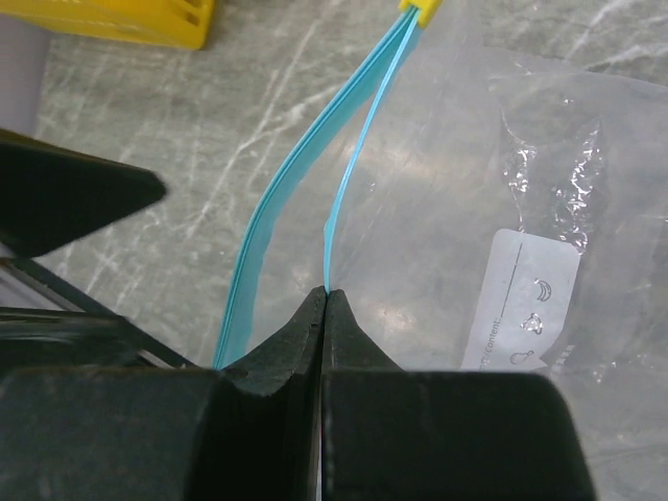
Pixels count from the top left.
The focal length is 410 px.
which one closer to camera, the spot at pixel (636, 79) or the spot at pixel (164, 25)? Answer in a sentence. Between the spot at pixel (636, 79) and the spot at pixel (164, 25), the one more in the foreground is the spot at pixel (636, 79).
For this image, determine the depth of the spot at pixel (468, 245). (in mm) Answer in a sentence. From the viewpoint of this photo, the spot at pixel (468, 245) is 297 mm away.
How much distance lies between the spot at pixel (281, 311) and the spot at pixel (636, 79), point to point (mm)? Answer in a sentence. The distance of the spot at pixel (281, 311) from the spot at pixel (636, 79) is about 309 mm.
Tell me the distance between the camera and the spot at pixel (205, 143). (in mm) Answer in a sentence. The spot at pixel (205, 143) sits 405 mm from the camera.
